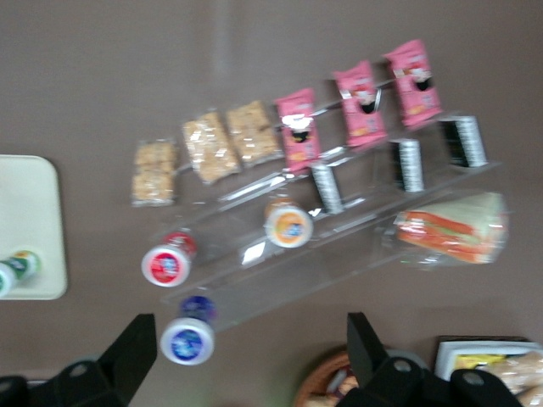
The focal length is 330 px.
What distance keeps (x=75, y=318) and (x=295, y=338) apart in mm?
432

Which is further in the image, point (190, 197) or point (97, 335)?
point (97, 335)

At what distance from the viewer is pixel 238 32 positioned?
544 millimetres

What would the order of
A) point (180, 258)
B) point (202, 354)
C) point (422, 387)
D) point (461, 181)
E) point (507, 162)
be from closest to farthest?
point (422, 387) → point (202, 354) → point (180, 258) → point (461, 181) → point (507, 162)

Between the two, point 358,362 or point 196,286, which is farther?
point 196,286

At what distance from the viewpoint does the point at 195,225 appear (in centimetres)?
60.3

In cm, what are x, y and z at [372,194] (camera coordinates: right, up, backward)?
(18.3, 1.8, -61.1)

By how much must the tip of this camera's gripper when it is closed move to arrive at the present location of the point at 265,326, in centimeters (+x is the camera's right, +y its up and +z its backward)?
(-1.0, -19.1, -49.7)

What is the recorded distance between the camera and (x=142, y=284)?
2.038 feet

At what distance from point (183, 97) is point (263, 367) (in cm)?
54.8

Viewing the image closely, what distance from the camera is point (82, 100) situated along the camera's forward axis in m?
0.552

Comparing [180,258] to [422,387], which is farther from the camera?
[180,258]

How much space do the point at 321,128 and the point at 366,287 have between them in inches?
12.70

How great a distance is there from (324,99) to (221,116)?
0.182m

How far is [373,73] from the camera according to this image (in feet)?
1.863

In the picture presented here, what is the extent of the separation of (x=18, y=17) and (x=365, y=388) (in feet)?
2.337

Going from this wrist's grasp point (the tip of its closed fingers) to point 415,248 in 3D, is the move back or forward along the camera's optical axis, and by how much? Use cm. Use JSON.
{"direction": "forward", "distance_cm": 31.7}

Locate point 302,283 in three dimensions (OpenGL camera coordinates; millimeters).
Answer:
(53, -156, -639)

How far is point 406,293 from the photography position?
0.656m

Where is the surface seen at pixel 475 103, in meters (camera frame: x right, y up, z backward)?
(0.363, 0.183, -0.587)

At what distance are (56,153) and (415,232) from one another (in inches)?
23.62

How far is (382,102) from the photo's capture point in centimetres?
57.6

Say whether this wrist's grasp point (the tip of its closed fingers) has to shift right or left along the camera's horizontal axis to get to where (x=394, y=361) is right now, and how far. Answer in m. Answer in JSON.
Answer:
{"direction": "right", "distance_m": 0.045}

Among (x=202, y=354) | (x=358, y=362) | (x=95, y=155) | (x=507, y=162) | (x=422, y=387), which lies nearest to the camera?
(x=422, y=387)

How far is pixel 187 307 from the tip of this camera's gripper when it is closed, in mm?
321

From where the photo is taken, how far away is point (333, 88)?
56.9 cm

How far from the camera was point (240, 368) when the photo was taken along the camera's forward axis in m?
0.667
